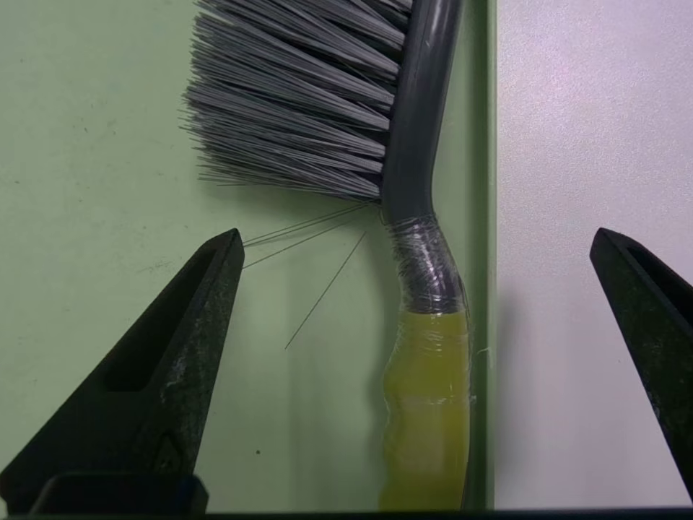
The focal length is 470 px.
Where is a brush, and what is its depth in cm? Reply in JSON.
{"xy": [317, 87], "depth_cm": 13.8}
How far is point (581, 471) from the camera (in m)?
0.173
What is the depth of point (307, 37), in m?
0.137
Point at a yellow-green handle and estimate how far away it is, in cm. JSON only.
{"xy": [427, 385], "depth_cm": 13.6}
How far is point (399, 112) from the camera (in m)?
0.136
